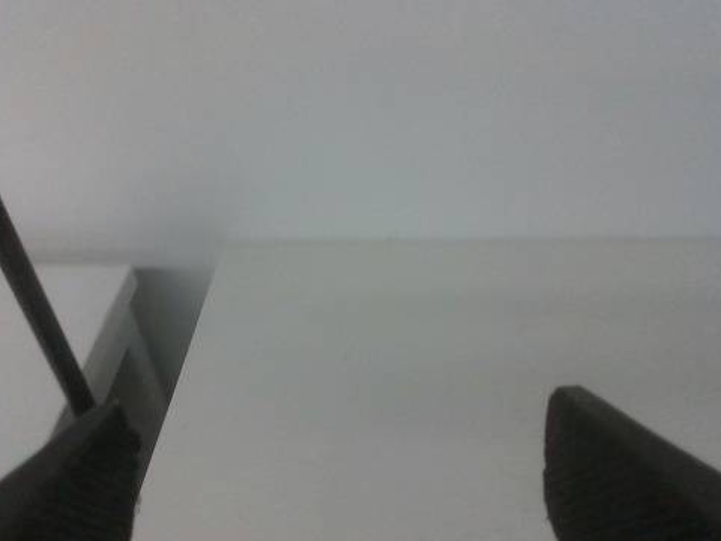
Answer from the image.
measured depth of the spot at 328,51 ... 56.7 centimeters
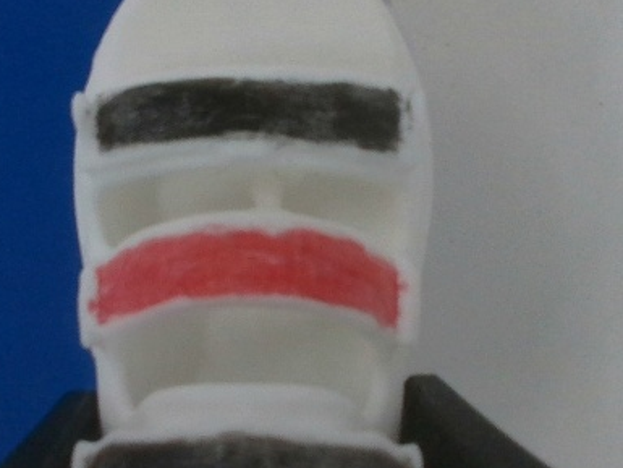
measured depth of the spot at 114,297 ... 9.2 centimeters
